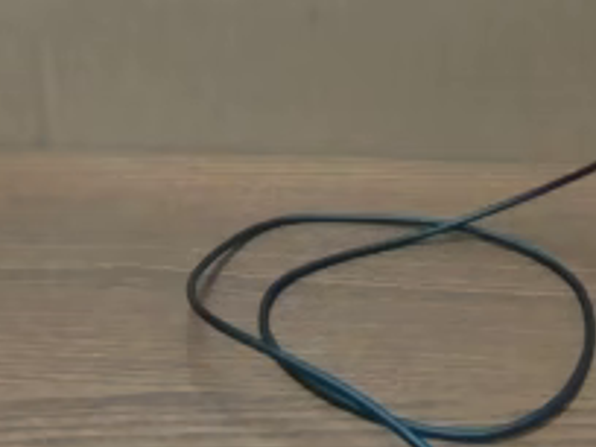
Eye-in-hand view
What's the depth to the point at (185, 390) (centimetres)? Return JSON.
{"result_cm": 40.9}

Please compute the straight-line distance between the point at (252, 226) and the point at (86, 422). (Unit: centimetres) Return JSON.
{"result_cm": 18.1}

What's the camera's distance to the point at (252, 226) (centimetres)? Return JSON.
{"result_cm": 54.1}

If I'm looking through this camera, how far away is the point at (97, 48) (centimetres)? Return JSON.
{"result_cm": 60.7}

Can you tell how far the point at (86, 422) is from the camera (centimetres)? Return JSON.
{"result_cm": 39.0}

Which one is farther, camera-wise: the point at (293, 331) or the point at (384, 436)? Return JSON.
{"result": "point at (293, 331)"}

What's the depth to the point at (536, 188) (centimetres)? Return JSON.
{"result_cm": 60.0}

